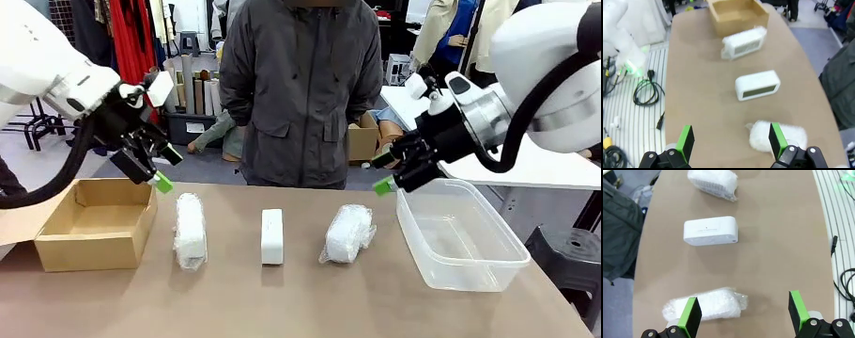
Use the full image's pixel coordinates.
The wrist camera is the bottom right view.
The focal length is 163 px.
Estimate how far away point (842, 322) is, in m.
0.085
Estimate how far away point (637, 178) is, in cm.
194.6
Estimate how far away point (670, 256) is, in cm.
45.4
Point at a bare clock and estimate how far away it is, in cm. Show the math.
Pixel: (710, 230)
Opposite edges: (683, 233), (737, 228)
Span in the image = √((737 - 683)² + (233 - 228)²) = 54 px
Real span ≈ 13.7 cm
Distance from the camera = focal length × real span / span in the image = 163 × 13.7 / 54 = 41.4 cm
